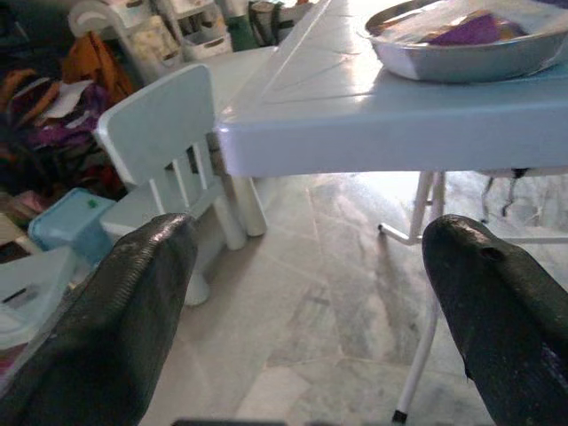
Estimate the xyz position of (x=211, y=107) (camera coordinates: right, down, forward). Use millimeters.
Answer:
(-212, -296, 1013)

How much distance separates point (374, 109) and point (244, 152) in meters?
0.099

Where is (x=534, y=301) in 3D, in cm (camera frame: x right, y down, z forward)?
(4.3, 1.5, 6.2)

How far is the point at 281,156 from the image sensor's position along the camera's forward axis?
0.266m

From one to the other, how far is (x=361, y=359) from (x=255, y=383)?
10.51 inches

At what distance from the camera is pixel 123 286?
0.206 feet

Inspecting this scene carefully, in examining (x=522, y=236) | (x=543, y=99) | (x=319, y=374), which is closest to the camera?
(x=543, y=99)

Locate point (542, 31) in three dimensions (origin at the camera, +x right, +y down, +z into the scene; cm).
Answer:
(15.2, -10.8, 21.3)

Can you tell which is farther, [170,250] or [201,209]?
[201,209]

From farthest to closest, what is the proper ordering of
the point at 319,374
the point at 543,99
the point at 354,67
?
the point at 319,374 > the point at 354,67 > the point at 543,99

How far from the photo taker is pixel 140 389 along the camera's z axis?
67 millimetres

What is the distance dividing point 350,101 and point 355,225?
1.011 m

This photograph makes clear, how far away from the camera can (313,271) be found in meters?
1.120

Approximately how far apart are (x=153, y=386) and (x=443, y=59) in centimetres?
24.2

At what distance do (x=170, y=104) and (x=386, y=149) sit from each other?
0.750 metres

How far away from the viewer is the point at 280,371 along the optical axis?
89.4cm

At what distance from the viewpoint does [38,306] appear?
0.849m

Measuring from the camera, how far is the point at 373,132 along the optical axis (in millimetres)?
235

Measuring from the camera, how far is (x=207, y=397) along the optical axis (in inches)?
34.59

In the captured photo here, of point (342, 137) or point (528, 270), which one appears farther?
point (342, 137)

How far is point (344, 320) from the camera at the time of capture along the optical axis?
970 mm

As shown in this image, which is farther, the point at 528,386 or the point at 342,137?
the point at 342,137

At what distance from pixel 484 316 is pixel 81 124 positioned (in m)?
1.521
